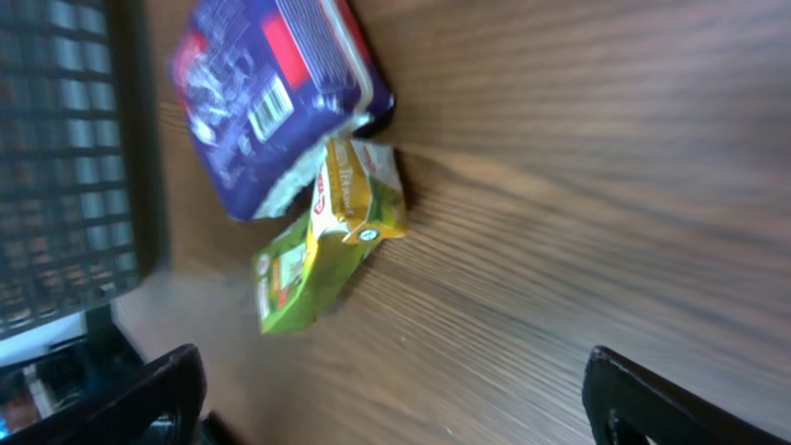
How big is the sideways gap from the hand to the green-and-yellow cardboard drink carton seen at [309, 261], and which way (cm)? left: 4cm
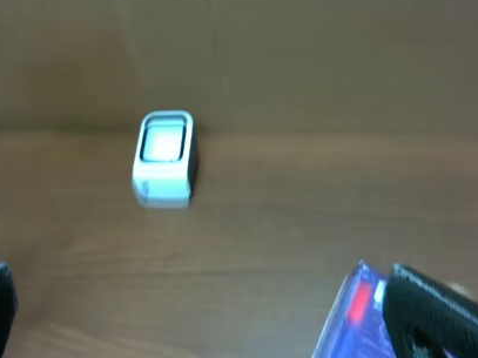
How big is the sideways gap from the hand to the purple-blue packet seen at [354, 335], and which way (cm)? right: 13cm
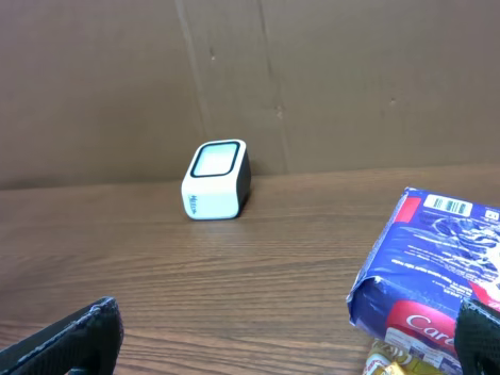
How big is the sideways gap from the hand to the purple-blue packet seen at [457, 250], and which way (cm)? right: 11cm
